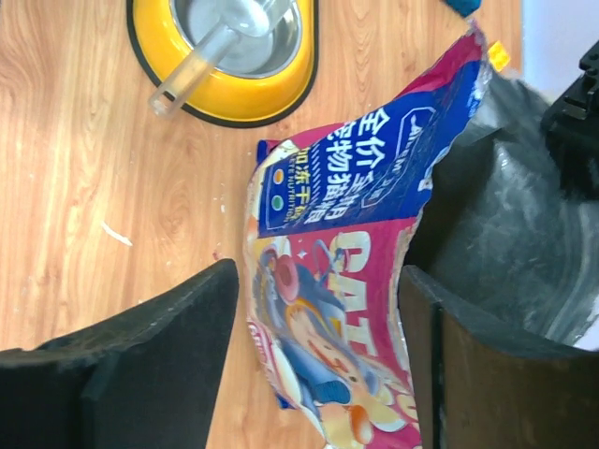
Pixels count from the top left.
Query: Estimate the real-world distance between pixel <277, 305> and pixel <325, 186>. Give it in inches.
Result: 3.6 in.
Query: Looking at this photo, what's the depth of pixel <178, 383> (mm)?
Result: 98 mm.
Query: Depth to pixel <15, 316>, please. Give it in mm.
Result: 368 mm.
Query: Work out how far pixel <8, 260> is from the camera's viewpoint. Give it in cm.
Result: 37.0 cm.
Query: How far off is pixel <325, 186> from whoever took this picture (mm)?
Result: 260 mm.
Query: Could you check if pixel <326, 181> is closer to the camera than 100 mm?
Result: No.
